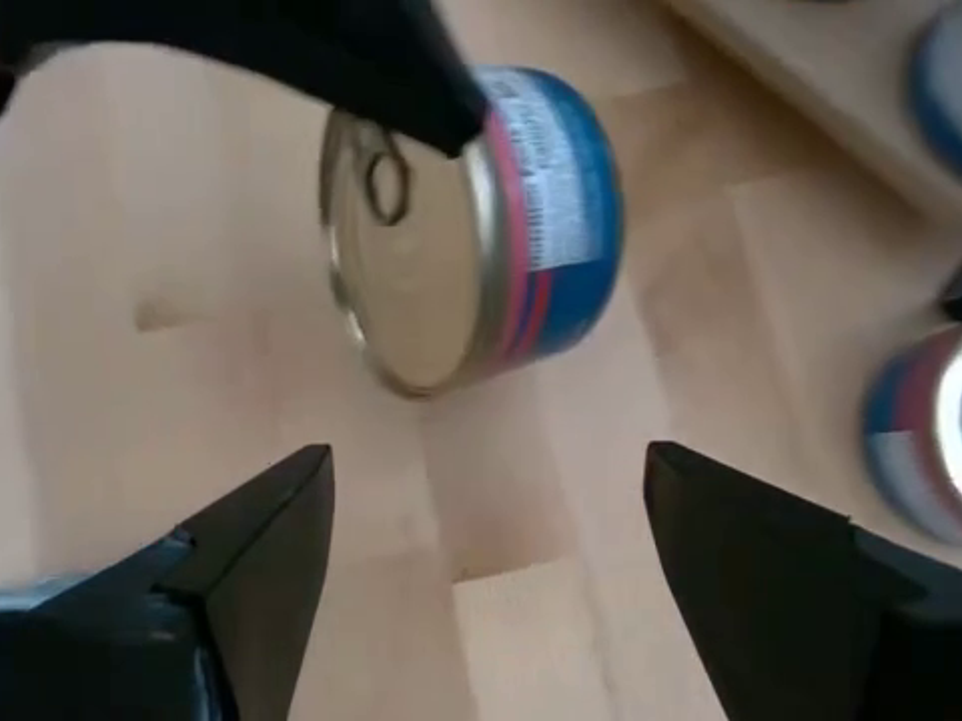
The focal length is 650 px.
fingertips to the red-labelled albacore tuna tin at (477,237) along approach axis = 38 mm
alignment offset from the tool axis to the red-labelled albacore tuna tin at (477,237) = 0 mm to the left / 32 mm up
